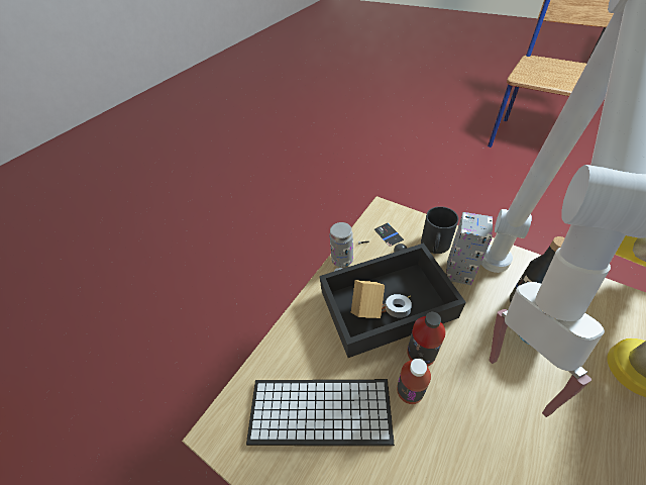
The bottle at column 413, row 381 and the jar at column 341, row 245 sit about 15.1 in from each other.
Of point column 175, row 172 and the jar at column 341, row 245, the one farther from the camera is point column 175, row 172.
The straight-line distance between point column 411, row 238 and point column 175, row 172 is 78.9 in.
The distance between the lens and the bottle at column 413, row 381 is 26.5 in.
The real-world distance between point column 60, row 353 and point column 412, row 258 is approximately 65.7 in.
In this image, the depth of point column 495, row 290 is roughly 36.1 in.
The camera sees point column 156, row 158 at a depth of 102.7 in.
